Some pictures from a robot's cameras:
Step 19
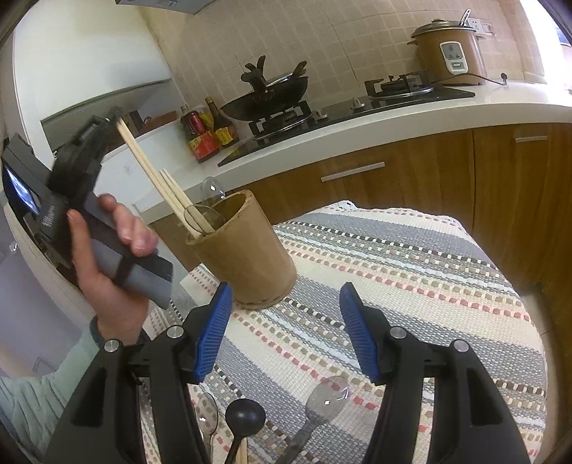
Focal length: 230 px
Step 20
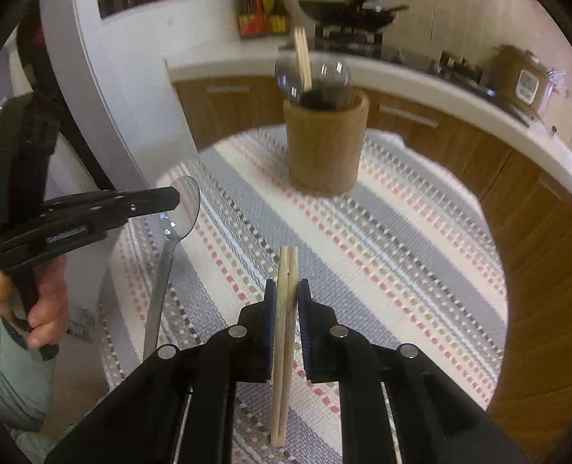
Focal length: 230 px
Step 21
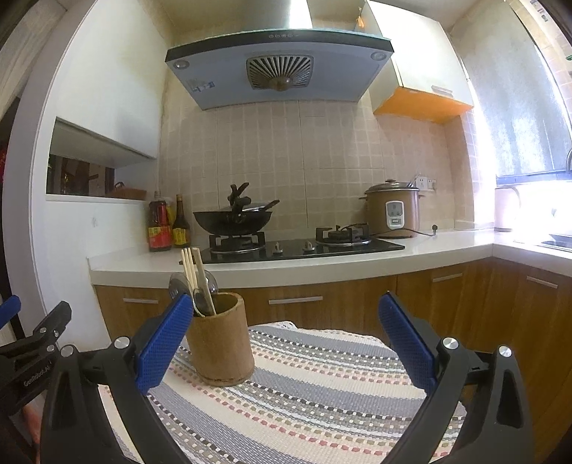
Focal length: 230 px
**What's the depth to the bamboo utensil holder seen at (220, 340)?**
27.0 cm

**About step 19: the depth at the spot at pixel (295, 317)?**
25.4 cm

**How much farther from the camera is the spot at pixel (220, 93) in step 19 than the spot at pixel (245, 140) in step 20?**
54.6 cm

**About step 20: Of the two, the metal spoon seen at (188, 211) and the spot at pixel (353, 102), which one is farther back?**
the spot at pixel (353, 102)

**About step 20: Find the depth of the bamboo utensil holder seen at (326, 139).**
22.5 cm

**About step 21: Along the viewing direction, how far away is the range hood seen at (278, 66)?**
81.8 cm

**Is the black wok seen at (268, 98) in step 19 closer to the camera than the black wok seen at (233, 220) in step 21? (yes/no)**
yes

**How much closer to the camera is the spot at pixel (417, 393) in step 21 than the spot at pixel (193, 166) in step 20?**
15.0 cm

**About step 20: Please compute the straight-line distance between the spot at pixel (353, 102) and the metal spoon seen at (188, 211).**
20.6 cm

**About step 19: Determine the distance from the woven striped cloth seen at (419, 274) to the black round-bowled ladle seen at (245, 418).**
23.5 cm

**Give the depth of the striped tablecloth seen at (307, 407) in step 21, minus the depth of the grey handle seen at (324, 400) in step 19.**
7.0 cm

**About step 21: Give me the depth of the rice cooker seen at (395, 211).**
90.9 cm

